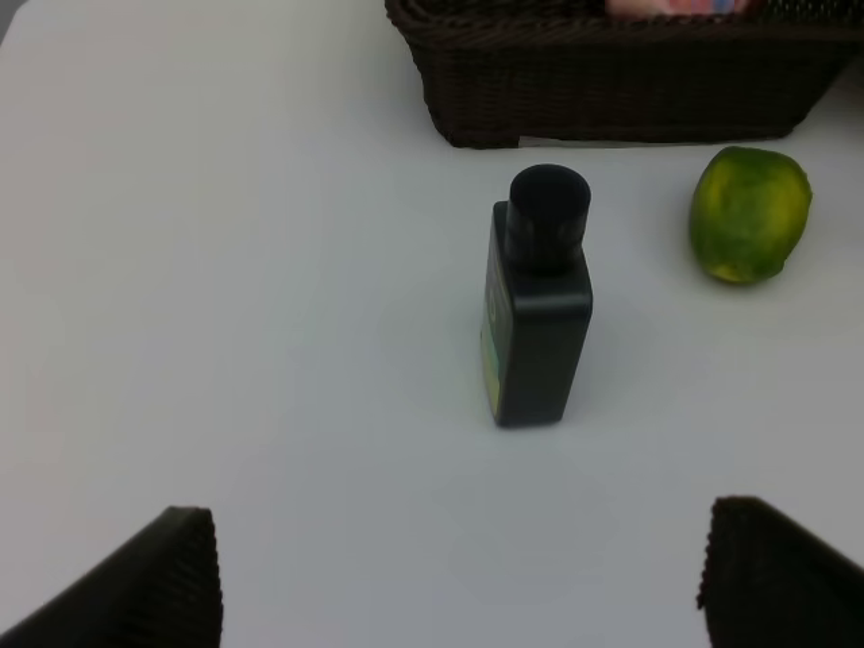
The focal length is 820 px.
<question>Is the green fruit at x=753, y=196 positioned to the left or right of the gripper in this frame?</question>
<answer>right</answer>
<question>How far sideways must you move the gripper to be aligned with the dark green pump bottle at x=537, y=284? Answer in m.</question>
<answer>right 0.038 meters</answer>
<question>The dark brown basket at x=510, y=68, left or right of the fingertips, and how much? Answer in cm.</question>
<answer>right 4.0 centimeters</answer>
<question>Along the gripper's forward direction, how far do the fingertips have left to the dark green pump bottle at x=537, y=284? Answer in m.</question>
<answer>0.213 meters</answer>
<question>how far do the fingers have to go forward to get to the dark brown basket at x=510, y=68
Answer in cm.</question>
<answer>38.5 centimeters</answer>
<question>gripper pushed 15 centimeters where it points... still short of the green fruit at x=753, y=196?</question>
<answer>yes</answer>
